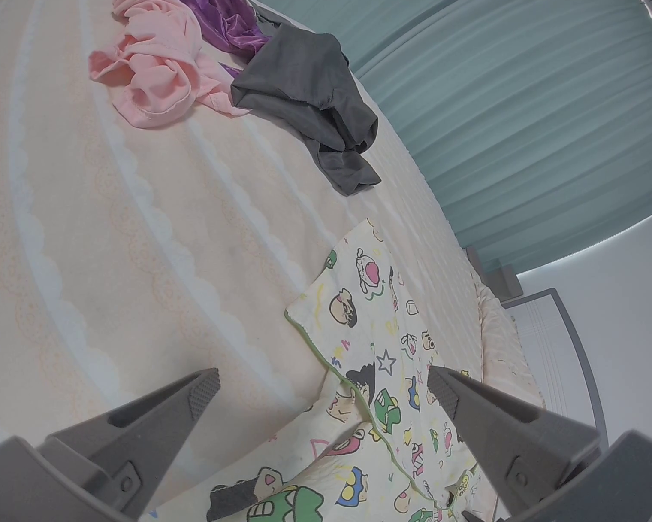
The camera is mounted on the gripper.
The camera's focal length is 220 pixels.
Query: dist the spot at (x=285, y=317) to the spot at (x=415, y=326), in mm? A rough figure will do.
Result: 240 mm
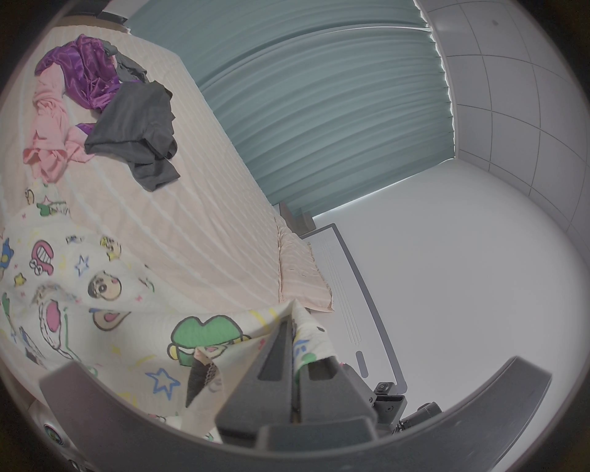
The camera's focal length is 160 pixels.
Query: dist the spot at (x=368, y=325) to the spot at (x=228, y=148), in mm? A rough figure will do.
Result: 1432 mm
